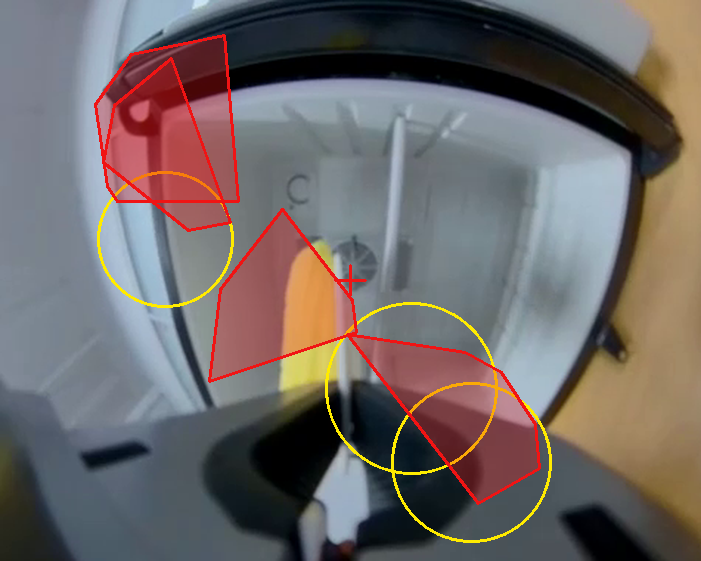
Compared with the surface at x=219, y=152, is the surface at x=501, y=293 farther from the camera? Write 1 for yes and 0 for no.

1

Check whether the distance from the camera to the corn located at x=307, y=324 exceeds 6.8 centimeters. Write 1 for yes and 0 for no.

1

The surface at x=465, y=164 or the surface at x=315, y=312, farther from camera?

the surface at x=465, y=164

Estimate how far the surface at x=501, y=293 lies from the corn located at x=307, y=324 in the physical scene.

32.2 centimeters

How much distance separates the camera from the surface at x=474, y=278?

34.6 centimeters

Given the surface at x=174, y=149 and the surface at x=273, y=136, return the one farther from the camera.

the surface at x=273, y=136

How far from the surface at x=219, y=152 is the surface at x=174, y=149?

5.2 centimeters

